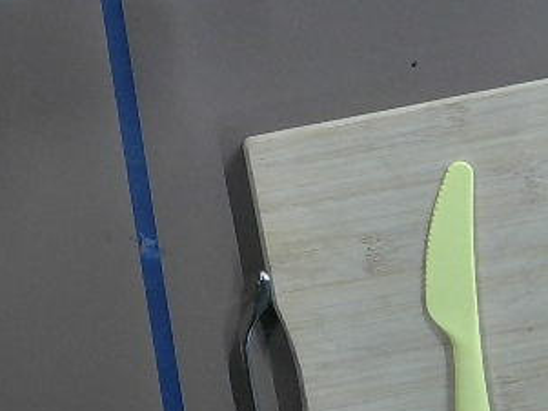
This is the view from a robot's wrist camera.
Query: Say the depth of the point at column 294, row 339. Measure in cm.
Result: about 40.5 cm
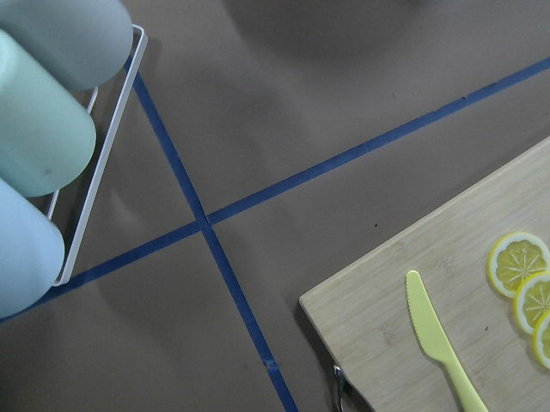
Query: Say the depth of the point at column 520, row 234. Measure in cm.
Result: about 35.5 cm
